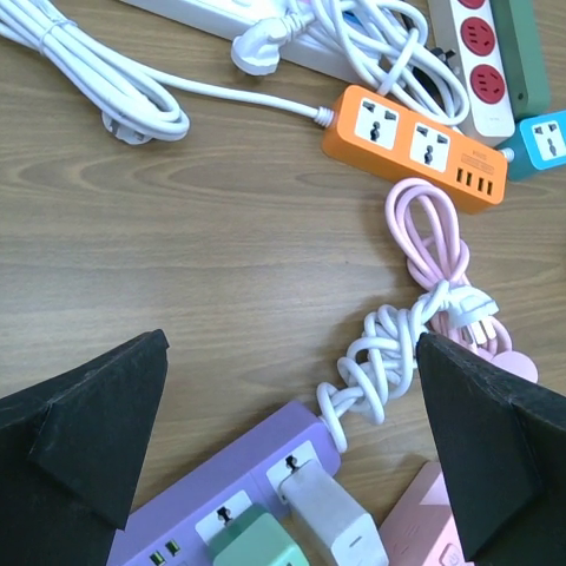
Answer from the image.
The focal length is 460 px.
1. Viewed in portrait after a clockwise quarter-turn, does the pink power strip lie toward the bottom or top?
bottom
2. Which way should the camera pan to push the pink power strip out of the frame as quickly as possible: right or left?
left
